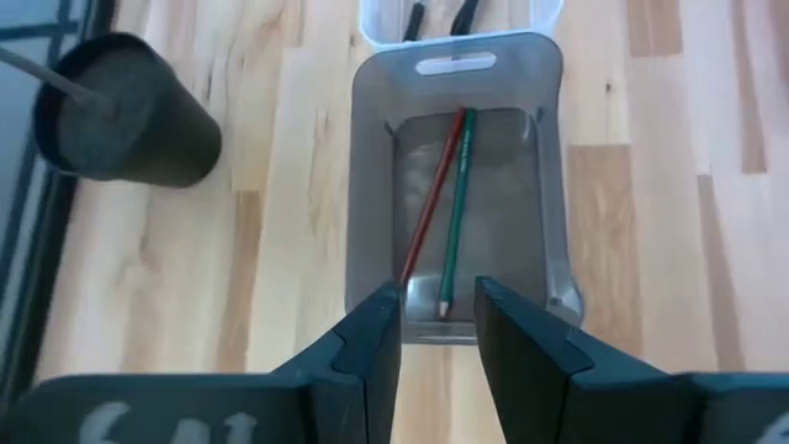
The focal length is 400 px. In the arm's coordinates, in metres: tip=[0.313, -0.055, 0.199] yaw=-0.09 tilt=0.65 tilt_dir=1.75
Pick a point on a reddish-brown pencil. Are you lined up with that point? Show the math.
Reddish-brown pencil: pixel (450, 146)
Going straight down, the gripper lands at: (468, 322)
Offset right in the picture ≈ -0.007 m
Offset up in the picture ≈ 0.143 m
Picture right, in the arm's axes = (cos(yaw), sin(yaw)) = (cos(-0.09), sin(-0.09)) = (0.996, -0.090)
Picture up, in the arm's axes = (-sin(yaw), cos(yaw)) = (0.090, 0.996)
Move = offset right · picture right + offset up · picture up = -0.007 · (0.996, -0.090) + 0.143 · (0.090, 0.996) = (0.006, 0.143) m
New position = tip + move = (0.313, -0.055) + (0.006, 0.143) = (0.319, 0.088) m
Distance to move = √(0.006² + 0.143²) = 0.143 m
Lined up (within 0.02 m)? 0.143 ≥ 0.02, so no
